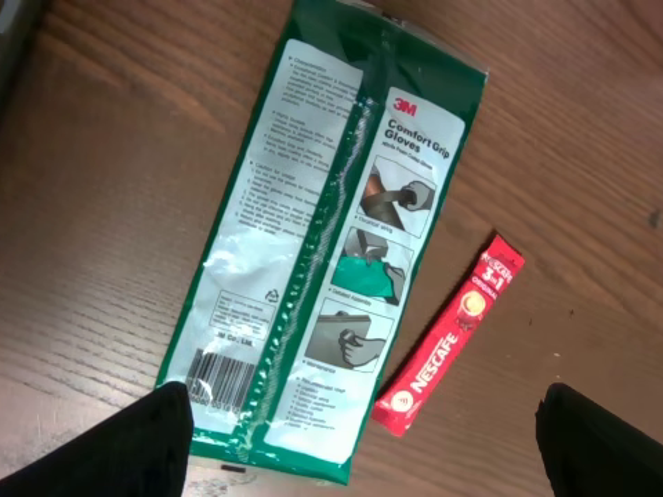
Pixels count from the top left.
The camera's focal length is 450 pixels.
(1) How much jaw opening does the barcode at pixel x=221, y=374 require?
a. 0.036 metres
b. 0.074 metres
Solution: a.
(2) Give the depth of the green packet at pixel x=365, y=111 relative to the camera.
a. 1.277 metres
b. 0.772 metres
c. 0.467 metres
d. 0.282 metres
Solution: d.
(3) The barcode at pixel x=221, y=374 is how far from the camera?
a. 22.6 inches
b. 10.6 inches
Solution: b.
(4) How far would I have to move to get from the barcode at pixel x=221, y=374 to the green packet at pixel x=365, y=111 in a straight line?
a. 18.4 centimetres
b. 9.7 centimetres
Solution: a.
